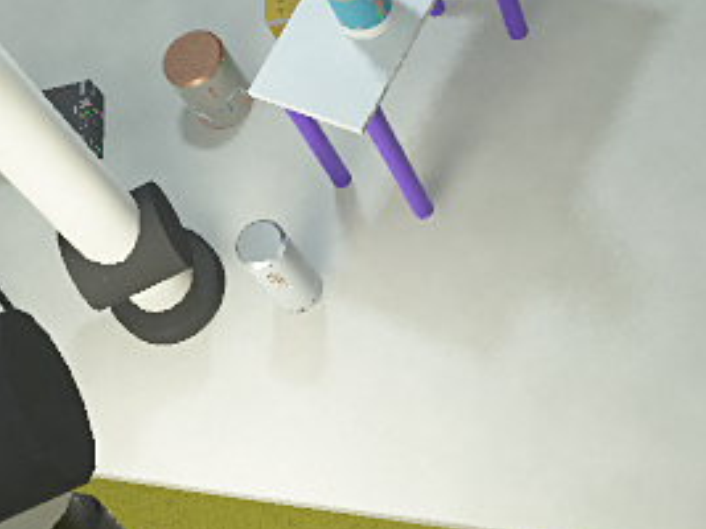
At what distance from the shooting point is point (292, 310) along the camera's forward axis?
1.439 m

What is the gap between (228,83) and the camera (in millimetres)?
1499

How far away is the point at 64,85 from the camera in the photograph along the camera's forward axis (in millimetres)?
1601

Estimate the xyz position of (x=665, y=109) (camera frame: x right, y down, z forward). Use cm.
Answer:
(31.4, -16.0, 142.7)

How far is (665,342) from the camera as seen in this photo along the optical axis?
1336 mm

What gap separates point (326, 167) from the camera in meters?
1.449

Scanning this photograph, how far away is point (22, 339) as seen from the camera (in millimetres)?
694

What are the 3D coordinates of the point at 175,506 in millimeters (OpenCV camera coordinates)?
(-304, 412, 2302)

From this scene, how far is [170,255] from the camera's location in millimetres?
1344

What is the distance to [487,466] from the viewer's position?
4.376 feet
